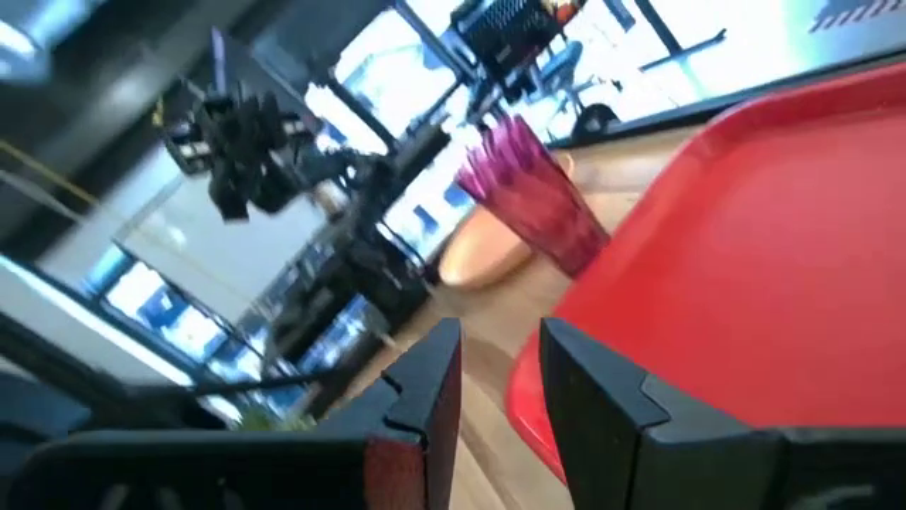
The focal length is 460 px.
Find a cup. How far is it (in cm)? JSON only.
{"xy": [531, 199], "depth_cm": 42.9}
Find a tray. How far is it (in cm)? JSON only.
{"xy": [750, 255], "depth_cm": 32.1}
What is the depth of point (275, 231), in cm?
317.9
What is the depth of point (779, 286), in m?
0.286
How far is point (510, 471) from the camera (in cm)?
35.1
